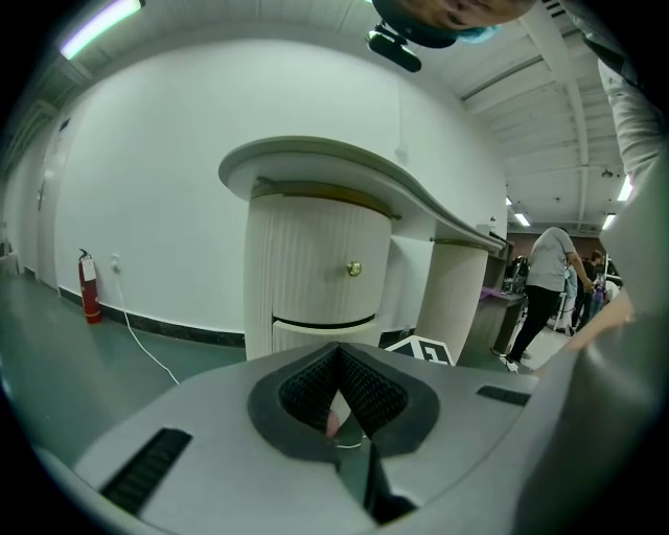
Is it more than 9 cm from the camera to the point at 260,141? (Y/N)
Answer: Y
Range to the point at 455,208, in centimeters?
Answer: 106.7 cm
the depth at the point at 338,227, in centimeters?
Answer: 25.4 cm
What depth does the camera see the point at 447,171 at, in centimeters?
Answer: 100.0 cm
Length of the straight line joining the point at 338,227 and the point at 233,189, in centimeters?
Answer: 27.4 cm
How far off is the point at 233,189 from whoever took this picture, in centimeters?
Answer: 31.0 cm
